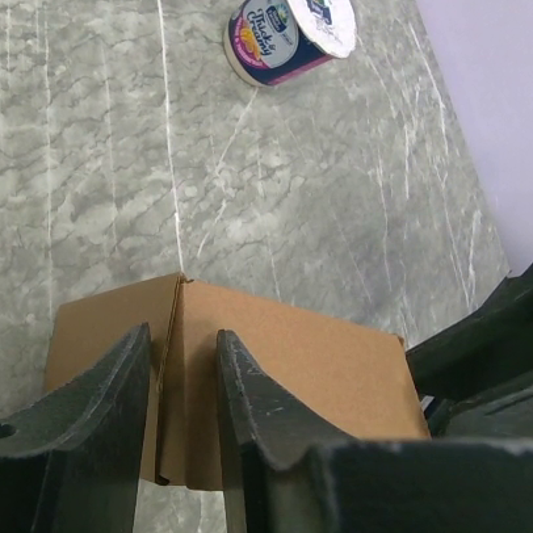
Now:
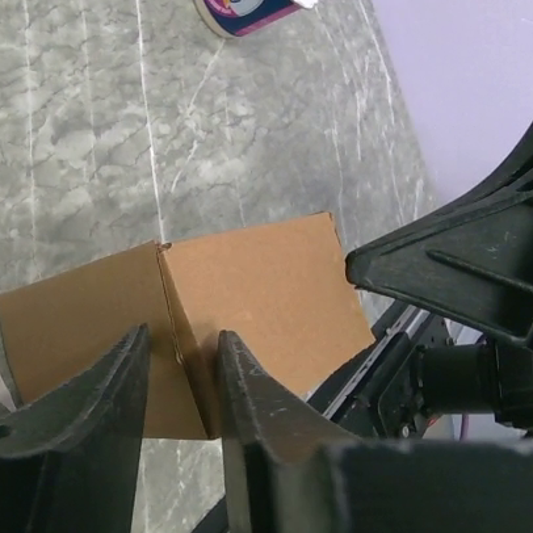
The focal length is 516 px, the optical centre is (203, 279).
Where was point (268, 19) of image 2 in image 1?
[301, 69]
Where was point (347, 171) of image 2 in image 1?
[393, 211]
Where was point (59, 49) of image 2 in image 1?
[81, 122]
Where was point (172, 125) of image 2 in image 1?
[199, 186]
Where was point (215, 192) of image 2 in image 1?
[245, 251]
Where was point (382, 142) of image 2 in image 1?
[434, 175]
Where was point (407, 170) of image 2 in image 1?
[463, 201]
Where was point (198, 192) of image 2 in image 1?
[226, 253]
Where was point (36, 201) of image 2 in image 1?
[53, 282]
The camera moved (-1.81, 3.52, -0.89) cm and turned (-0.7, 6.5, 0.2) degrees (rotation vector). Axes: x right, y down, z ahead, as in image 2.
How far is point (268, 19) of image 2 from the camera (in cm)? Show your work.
Same point in image 1: (301, 69)
Lens distortion: small
With the camera's turn undone = (301, 69) rotated by (0.7, -6.5, -0.2) degrees = (241, 65)
Disparity in y = 65 - 19 = 46 px
Pixels from centre = 65 - 279 = -214 px
Depth = (focal length × move down - pixels from centre × move ahead) / disparity = (516 × 3.52 - (-214) × (-0.89)) / 46 = (1816.32 - 190.46) / 46 = 1625.86 / 46 = 35.3 cm
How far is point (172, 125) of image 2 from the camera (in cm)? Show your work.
Same point in image 1: (199, 186)
Lens distortion: small
With the camera's turn undone = (199, 186) rotated by (0.7, -6.5, -0.2) degrees = (140, 179)
Disparity in y = 179 - 125 = 54 px
Pixels from centre = 179 - 279 = -100 px
Depth = (focal length × move down - pixels from centre × move ahead) / disparity = (516 × 3.52 - (-100) × (-0.89)) / 54 = (1816.32 - 89) / 54 = 1727.32 / 54 = 32.0 cm
